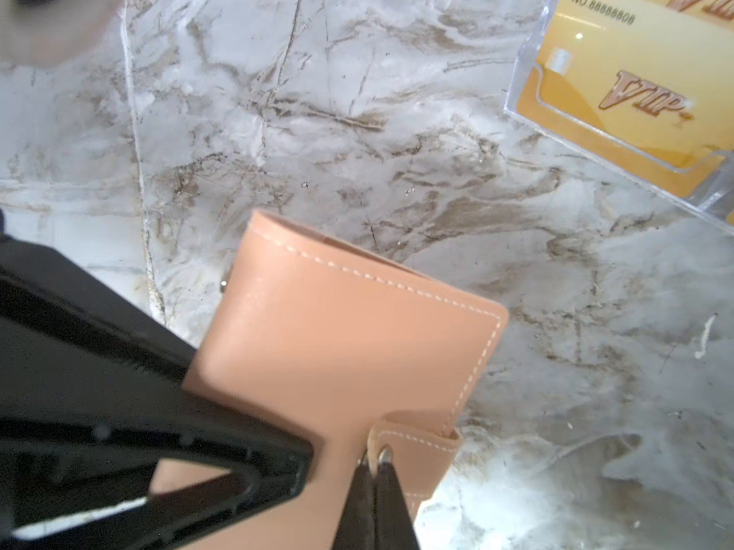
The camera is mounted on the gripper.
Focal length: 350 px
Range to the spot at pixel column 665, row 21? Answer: The depth is 0.128 metres.
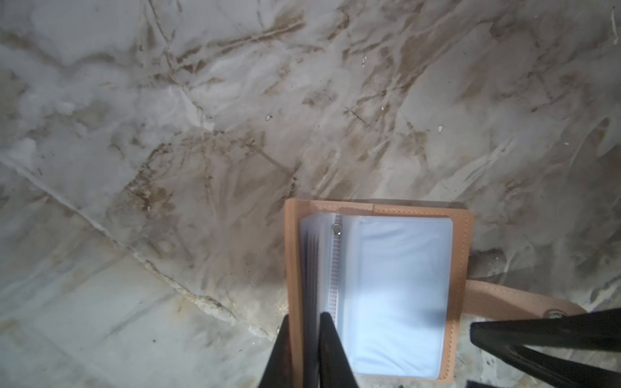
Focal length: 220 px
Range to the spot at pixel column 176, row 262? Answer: The depth is 0.136 metres.
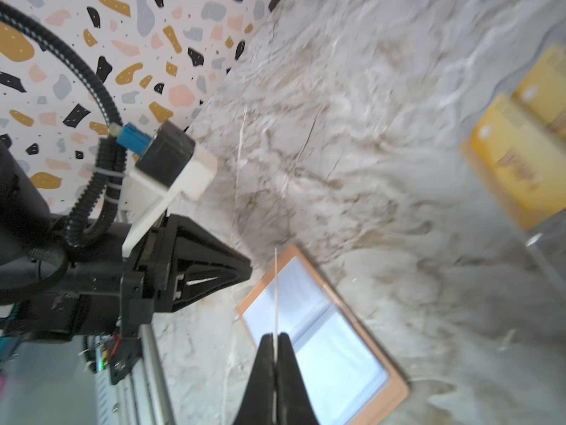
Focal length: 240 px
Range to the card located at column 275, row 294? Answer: The depth is 0.272 metres.
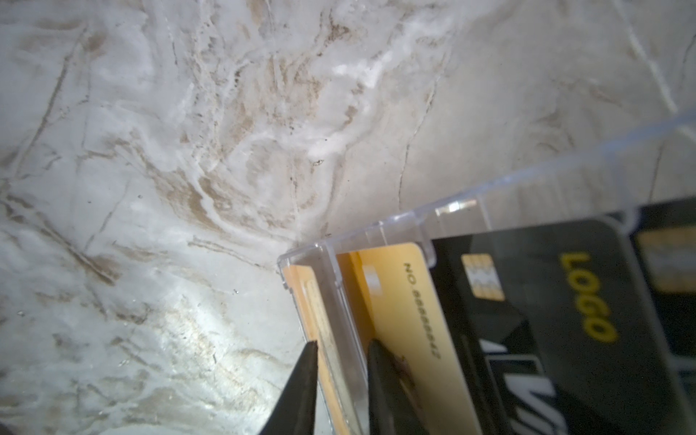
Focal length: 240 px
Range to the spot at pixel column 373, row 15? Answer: The depth is 0.138 metres.
